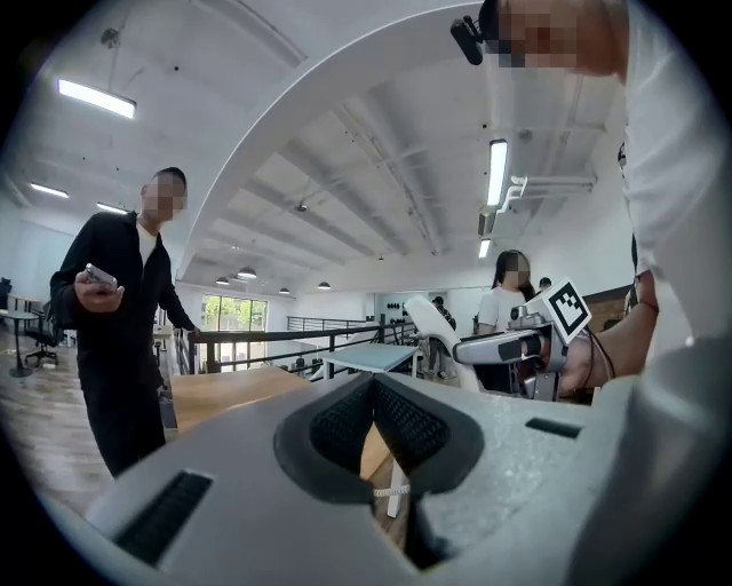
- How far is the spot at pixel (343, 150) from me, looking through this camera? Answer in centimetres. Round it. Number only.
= 218
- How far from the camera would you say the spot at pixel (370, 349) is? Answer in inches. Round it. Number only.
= 90
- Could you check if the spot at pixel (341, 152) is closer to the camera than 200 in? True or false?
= true
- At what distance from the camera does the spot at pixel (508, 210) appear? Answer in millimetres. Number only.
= 2106
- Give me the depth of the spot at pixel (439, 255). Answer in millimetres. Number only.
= 5591
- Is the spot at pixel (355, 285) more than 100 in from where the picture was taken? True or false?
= true
